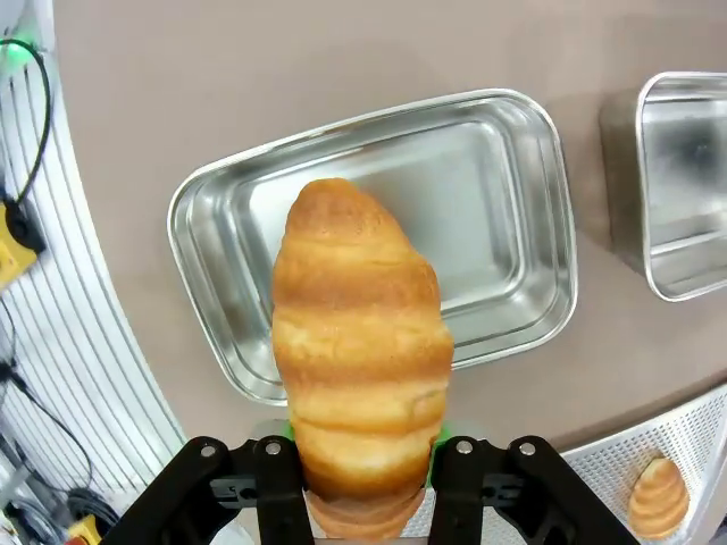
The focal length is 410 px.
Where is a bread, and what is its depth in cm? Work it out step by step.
Position in the image: (361, 340)
Edge pixels: (281, 372), (448, 332)
Size in pixels = √((448 − 281)² + (372 − 332)²) = 172 px
Physical size ≈ 4.6 cm
Depth = focal length × physical size ÷ size in pixels = 410 × 4.6 ÷ 172 = 11.0 cm
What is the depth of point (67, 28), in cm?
18.8
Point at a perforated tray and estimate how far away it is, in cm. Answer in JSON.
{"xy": [687, 434], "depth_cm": 29.0}
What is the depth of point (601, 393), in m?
0.272
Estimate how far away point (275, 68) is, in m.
0.205
